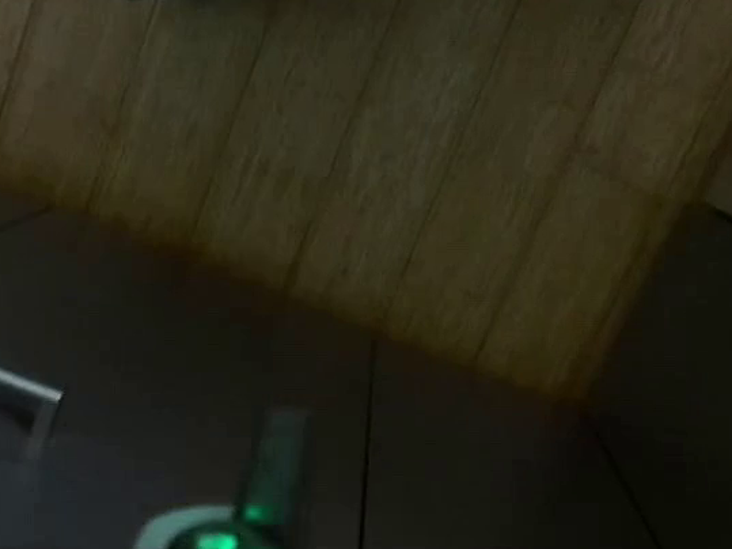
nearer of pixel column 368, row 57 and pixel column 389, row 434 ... pixel column 389, row 434
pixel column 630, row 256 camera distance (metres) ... 1.28
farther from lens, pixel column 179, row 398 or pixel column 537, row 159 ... pixel column 537, row 159
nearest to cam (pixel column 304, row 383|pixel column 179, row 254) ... pixel column 304, row 383
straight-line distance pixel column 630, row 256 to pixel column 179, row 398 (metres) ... 0.70
